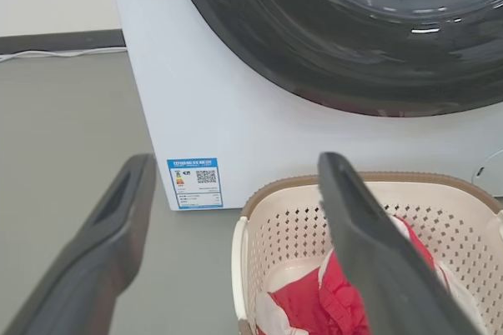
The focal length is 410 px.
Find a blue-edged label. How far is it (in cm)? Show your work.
Location: (194, 172)
Endpoints: (174, 186), (219, 180)
Span in the image = √((219 − 174)² + (186 − 180)²) = 45 px
True span ≈ 6.6 cm
Distance = focal length × true span ÷ span in the image = 410 × 6.6 ÷ 45 = 60.1 cm
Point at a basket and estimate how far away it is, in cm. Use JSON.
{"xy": [457, 218], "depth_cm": 49.5}
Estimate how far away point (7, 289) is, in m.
0.565
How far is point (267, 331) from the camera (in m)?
0.452
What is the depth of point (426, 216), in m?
0.515
